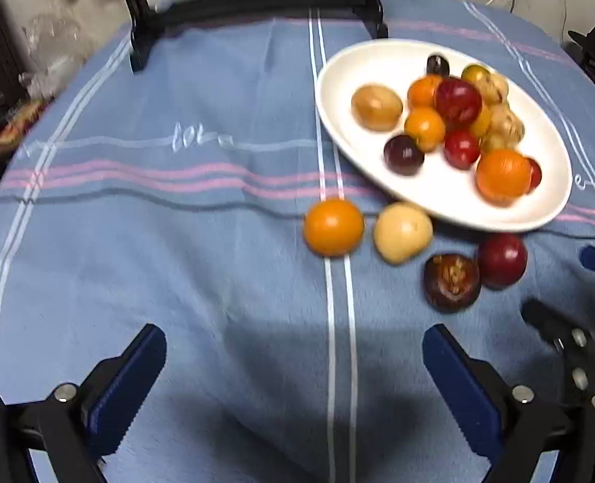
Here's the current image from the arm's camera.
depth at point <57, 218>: 9.0in
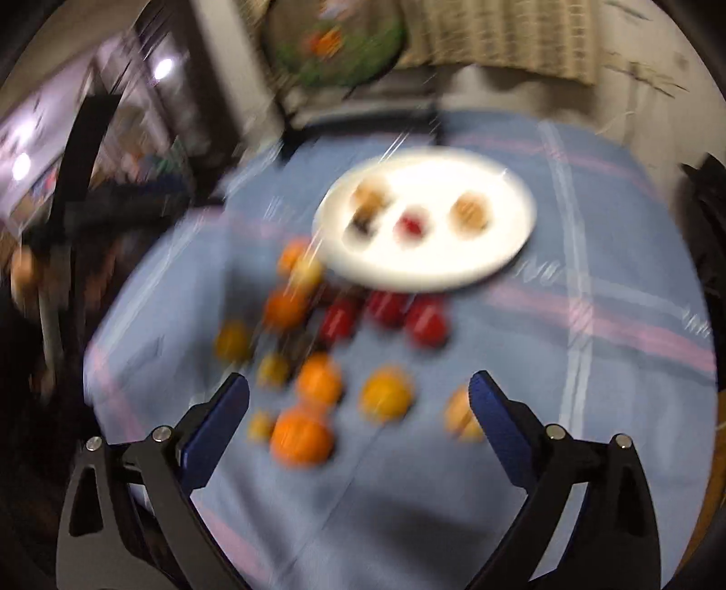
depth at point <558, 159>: 13.2in
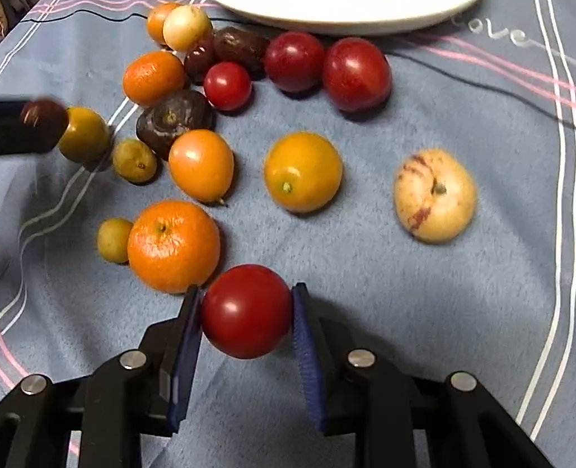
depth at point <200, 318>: 4.3in
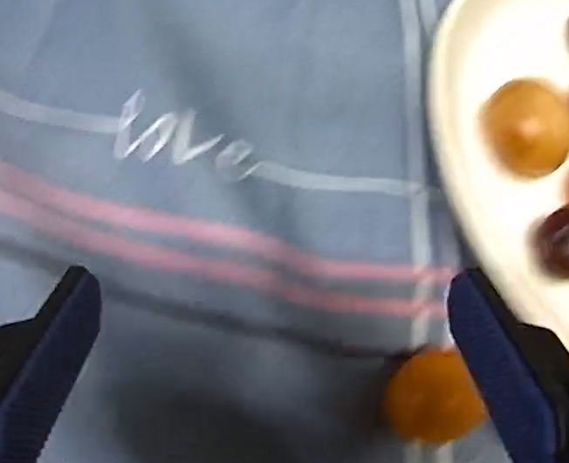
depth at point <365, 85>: 9.7in
